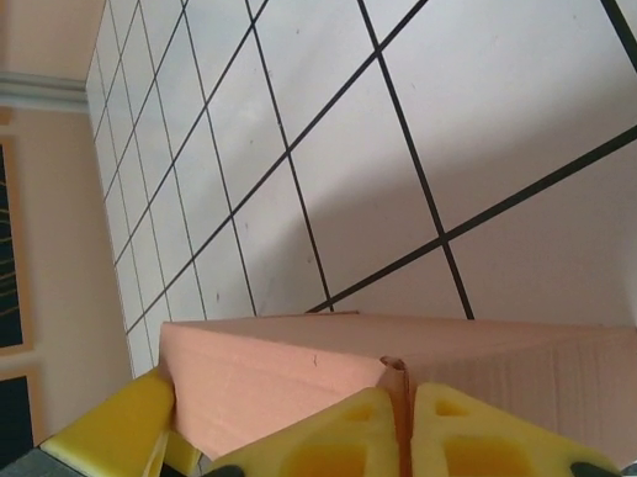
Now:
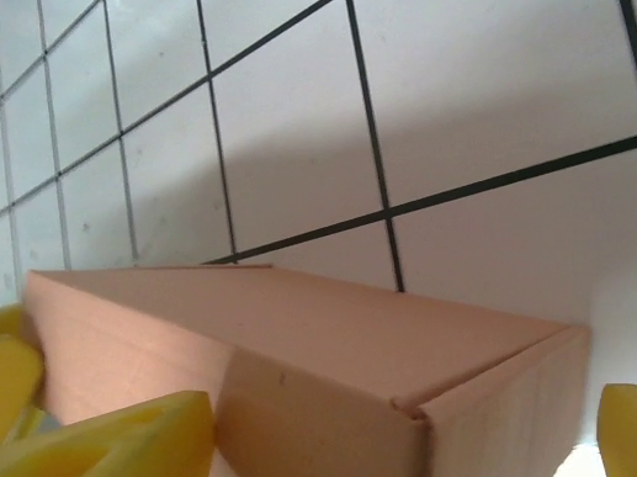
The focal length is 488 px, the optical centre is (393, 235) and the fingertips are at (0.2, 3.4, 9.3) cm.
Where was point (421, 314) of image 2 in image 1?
[472, 328]
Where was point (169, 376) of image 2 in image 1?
[247, 378]
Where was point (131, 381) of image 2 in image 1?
[225, 389]
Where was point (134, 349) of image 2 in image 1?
[227, 364]
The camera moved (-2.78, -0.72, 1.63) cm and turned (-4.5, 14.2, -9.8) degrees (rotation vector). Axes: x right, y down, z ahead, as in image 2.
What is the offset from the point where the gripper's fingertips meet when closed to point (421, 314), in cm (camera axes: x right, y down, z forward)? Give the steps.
Same point in image 1: (472, 328)
Lens distortion: small
Corrected for the turn = (472, 328) rotated by (4.5, -14.2, 9.8) degrees = (337, 290)
Shift in x = 337 − 421 = -84 px
Pixels from centre = 337 − 393 = -56 px
Depth = (focal length × move right − pixels from centre × move ahead) ÷ shift = (488 × (-2.78) − (-56) × 1.63) ÷ (-84) = (-1356.64 − (-91.28)) ÷ (-84) = -1265.36 ÷ (-84) = 15.1 cm
Right of the camera = (x − centre x) × depth ÷ focal length = (421 − 393) × 15.1 ÷ 488 = 0.9 cm
Down from the camera = (y − centre y) × depth ÷ focal length = (314 − 235) × 15.1 ÷ 488 = 2.4 cm
Offset = (right, down, depth) − fingertips = (0.9, 2.4, 15.1) − (0.2, 3.4, 9.3) = (0.7, -1.0, 5.8) cm
Is that point where the fingertips would close? no
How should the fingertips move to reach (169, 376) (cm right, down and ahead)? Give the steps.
Same point in image 1: (247, 378)
Lens distortion: small
Corrected for the turn = (247, 378) rotated by (4.5, -14.2, 9.8) degrees = (84, 311)
Shift in x = 84 − 169 = -85 px
Pixels from centre = 84 − 393 = -309 px
Depth = (focal length × move right − pixels from centre × move ahead) ÷ shift = (488 × (-2.78) − (-309) × 1.63) ÷ (-85) = (-1356.64 − (-503.67)) ÷ (-85) = -852.97 ÷ (-85) = 10.0 cm
Right of the camera = (x − centre x) × depth ÷ focal length = (169 − 393) × 10.0 ÷ 488 = -4.6 cm
Down from the camera = (y − centre y) × depth ÷ focal length = (376 − 235) × 10.0 ÷ 488 = 2.9 cm
Offset = (right, down, depth) − fingertips = (-4.6, 2.9, 10.0) − (0.2, 3.4, 9.3) = (-4.8, -0.5, 0.7) cm
Is that point where the fingertips would close? maybe
